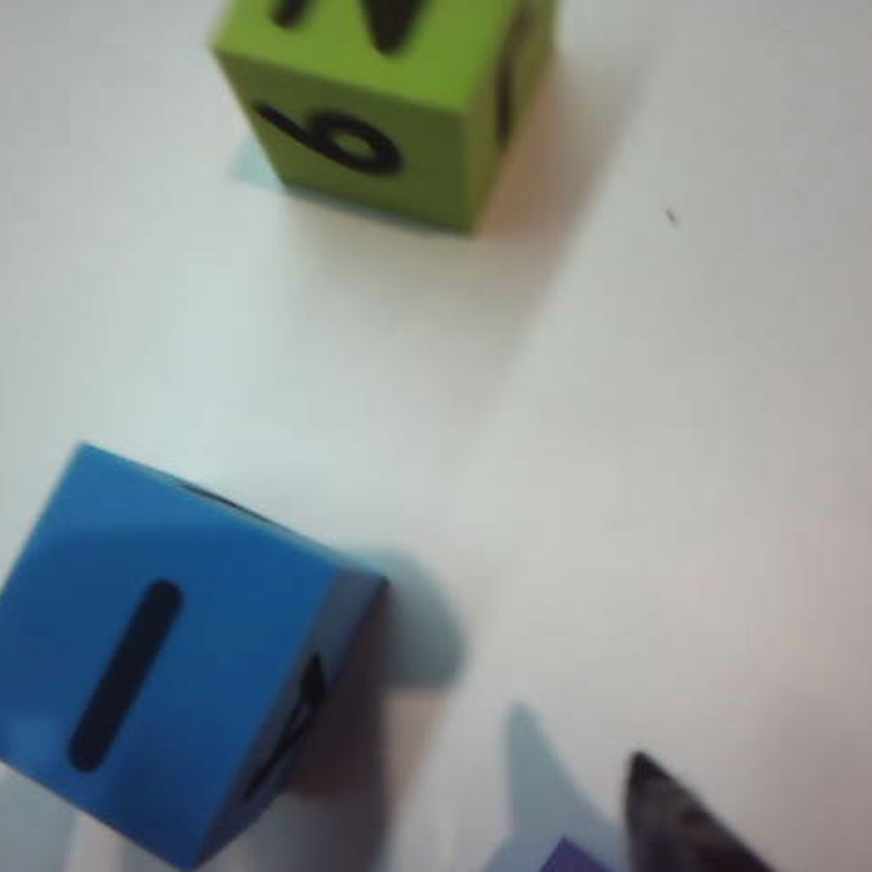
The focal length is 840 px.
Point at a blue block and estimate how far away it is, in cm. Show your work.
Pixel: (161, 654)
Opposite edges: (78, 806), (235, 507)
Size in the image = √((235 − 78)² + (806 − 507)²) = 338 px
Physical size ≈ 5.1 cm
Distance from the camera = focal length × physical size ÷ size in the image = 840 × 5.1 ÷ 338 = 12.7 cm
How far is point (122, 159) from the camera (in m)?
0.21
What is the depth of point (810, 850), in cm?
15.2
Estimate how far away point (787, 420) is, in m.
0.17
